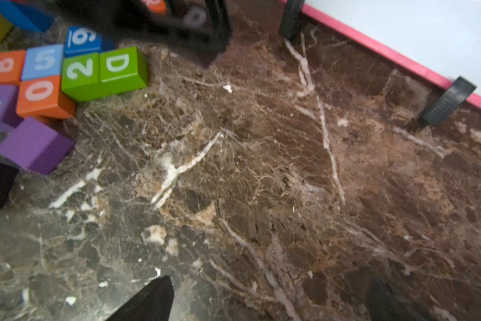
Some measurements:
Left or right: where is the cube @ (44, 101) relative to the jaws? left
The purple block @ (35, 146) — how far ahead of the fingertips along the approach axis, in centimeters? 7.1
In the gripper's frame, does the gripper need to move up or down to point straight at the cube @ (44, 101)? up
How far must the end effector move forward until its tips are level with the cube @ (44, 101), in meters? 0.096
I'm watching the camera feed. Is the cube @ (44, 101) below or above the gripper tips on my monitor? above
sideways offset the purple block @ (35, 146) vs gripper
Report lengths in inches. 6.4 left
